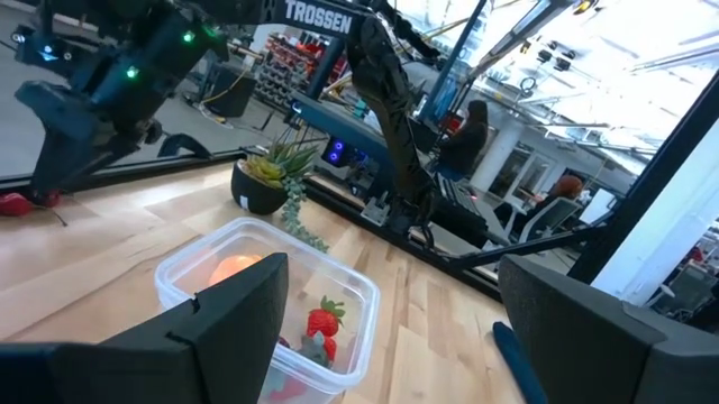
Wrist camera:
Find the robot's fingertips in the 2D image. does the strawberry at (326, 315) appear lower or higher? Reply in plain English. In the 2D image, the strawberry at (326, 315) appears lower than the robot's fingertips.
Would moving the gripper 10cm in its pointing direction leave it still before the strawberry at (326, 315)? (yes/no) yes
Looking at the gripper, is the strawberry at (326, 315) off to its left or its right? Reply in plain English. Aligning the TCP with the strawberry at (326, 315) requires a shift to the left.
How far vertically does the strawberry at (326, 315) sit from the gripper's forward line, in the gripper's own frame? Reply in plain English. Aligning the fingers with the strawberry at (326, 315), as seen in the wrist camera, takes a vertical move of 16.8cm down.
